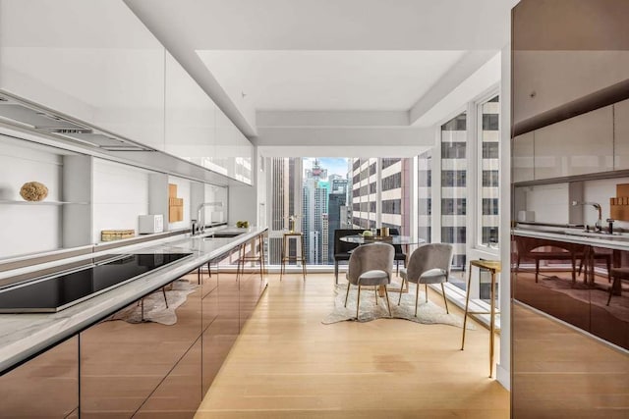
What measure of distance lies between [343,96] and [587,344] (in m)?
4.06

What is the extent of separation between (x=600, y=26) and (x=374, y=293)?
415 cm

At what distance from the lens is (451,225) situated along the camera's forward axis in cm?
502

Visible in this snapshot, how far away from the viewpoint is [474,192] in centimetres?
423

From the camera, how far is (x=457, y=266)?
4895 millimetres

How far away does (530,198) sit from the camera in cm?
140

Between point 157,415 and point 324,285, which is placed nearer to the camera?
point 157,415

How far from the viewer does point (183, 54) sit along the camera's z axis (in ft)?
8.47

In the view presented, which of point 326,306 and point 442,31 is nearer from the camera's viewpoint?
point 442,31

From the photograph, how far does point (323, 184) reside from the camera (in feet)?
22.0

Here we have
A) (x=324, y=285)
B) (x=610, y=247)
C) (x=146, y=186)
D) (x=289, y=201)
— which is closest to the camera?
(x=610, y=247)

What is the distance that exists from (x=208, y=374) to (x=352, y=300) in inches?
103

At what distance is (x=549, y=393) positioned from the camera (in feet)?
4.23

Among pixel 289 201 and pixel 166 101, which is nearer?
pixel 166 101

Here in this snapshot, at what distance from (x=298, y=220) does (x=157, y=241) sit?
351 centimetres

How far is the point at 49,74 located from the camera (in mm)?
1234

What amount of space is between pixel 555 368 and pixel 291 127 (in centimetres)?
477

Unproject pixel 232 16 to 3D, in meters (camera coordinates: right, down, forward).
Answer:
(-0.50, -1.18, 2.04)

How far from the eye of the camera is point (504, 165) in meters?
2.41

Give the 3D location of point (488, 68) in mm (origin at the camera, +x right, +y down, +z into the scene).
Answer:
(1632, -1324, 3125)

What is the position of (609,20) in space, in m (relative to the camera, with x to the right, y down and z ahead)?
(0.94, -0.60, 1.06)

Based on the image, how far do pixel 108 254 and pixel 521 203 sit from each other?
2.56 m

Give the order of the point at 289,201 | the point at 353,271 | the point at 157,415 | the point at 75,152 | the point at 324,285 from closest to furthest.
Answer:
1. the point at 157,415
2. the point at 75,152
3. the point at 353,271
4. the point at 324,285
5. the point at 289,201
